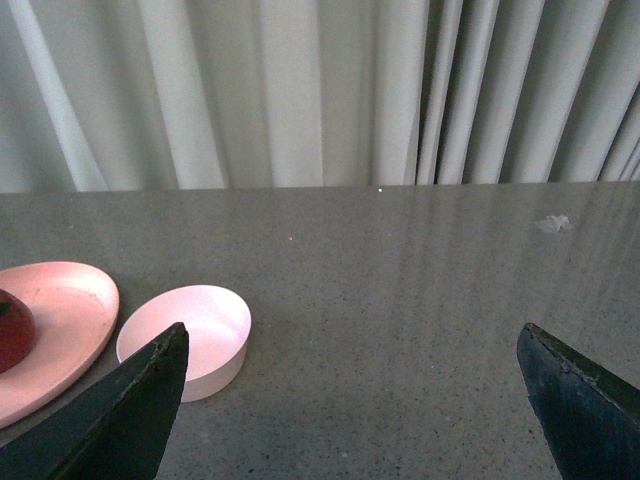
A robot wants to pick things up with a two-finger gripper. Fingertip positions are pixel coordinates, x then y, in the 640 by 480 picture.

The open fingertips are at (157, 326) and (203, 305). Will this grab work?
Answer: No

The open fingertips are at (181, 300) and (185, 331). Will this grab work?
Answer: Yes

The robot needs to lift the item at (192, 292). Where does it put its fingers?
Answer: [[222, 334], [259, 323]]

